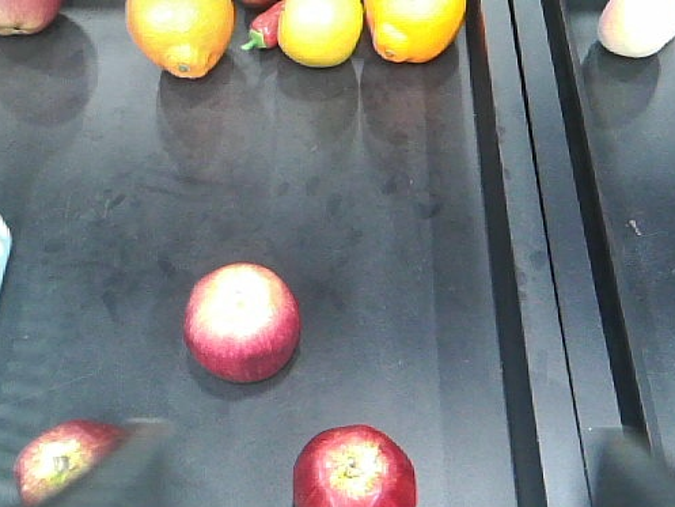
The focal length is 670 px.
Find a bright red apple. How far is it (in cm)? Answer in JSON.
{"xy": [353, 476], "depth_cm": 37.5}
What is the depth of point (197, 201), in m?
0.569
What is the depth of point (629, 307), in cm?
51.2
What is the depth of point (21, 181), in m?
0.576
